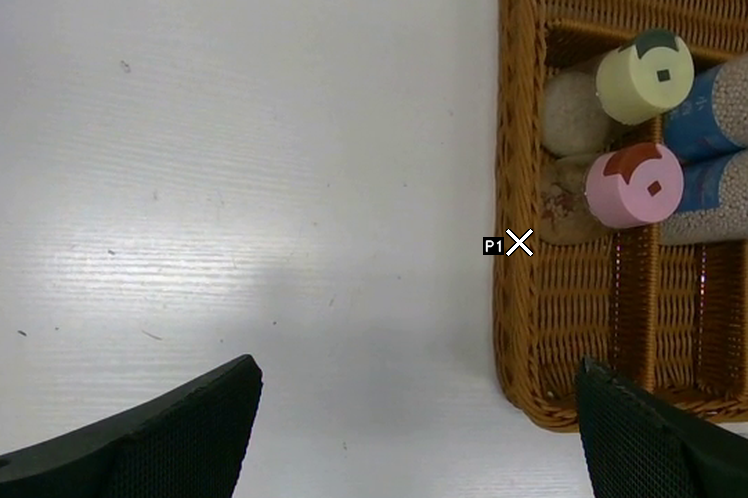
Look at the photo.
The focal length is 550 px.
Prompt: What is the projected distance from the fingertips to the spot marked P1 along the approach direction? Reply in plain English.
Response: That'd be 0.170 metres.

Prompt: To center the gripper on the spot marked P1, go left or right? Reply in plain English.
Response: That's right.

